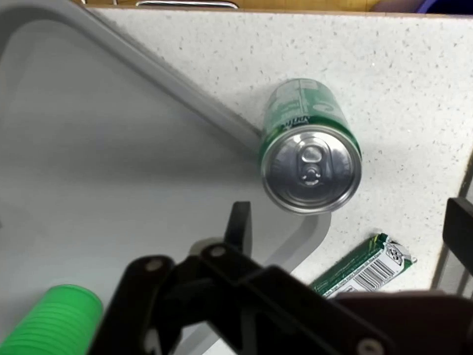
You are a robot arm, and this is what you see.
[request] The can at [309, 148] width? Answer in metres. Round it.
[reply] 0.05 m
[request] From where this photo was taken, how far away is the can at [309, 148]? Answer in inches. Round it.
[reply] 7 in
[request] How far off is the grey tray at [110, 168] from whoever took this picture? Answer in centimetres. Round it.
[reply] 30 cm
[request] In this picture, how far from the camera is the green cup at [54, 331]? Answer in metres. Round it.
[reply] 0.31 m
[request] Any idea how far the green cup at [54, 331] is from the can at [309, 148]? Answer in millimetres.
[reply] 291 mm
